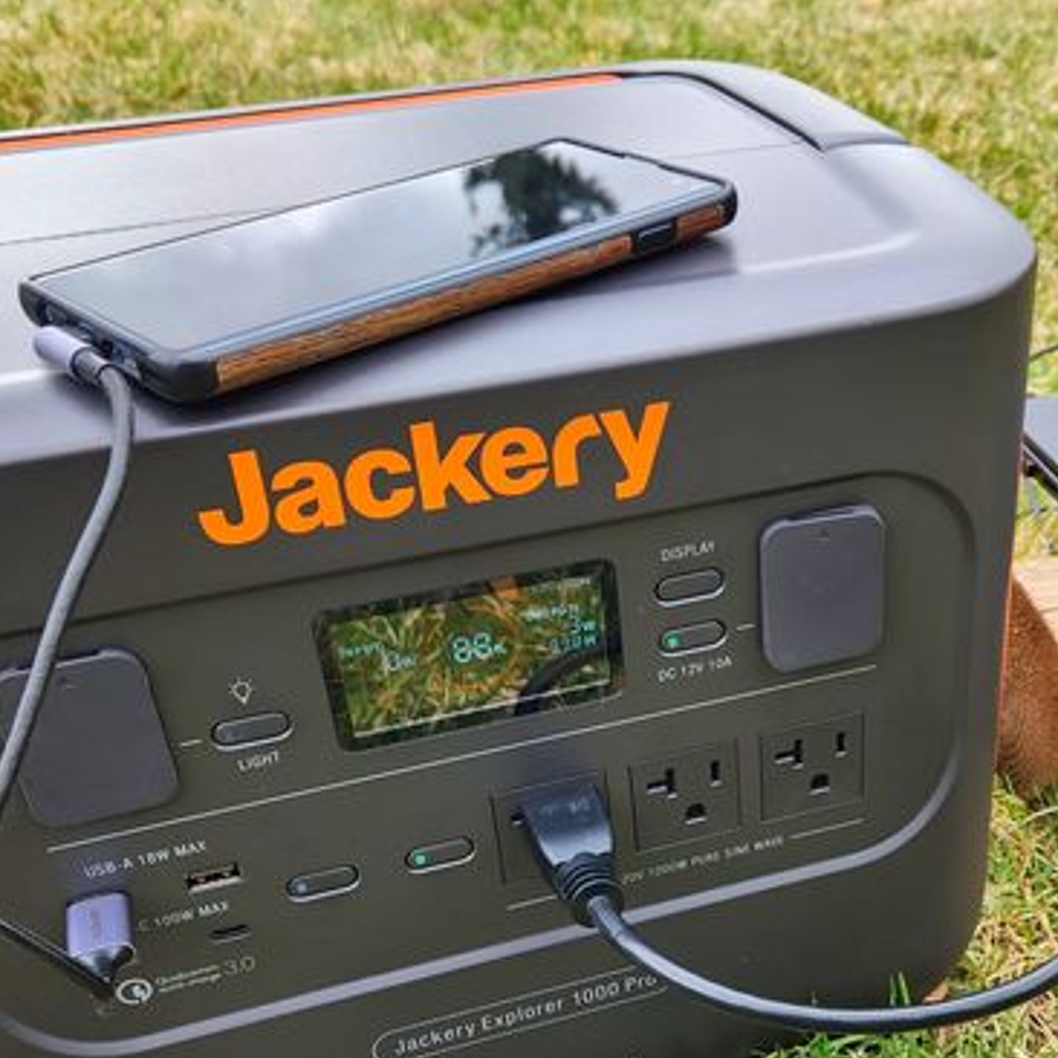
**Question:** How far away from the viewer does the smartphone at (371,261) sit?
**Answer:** 40.9 cm

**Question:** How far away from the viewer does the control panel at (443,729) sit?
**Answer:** 44.5 cm

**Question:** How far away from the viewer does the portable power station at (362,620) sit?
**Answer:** 42.1 cm

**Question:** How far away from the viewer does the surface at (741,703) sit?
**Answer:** 47.4 cm

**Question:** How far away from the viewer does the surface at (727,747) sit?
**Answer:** 48.0 cm

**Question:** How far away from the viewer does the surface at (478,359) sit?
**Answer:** 39.7 cm

